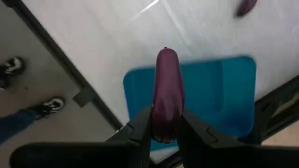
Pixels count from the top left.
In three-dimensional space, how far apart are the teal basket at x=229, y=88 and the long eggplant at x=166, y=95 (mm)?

Roughly 243mm in a straight line.

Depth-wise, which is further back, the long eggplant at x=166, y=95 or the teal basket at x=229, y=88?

I'd go with the teal basket.

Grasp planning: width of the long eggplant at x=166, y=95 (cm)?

1.9cm

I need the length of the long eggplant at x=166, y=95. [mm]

About 59mm.

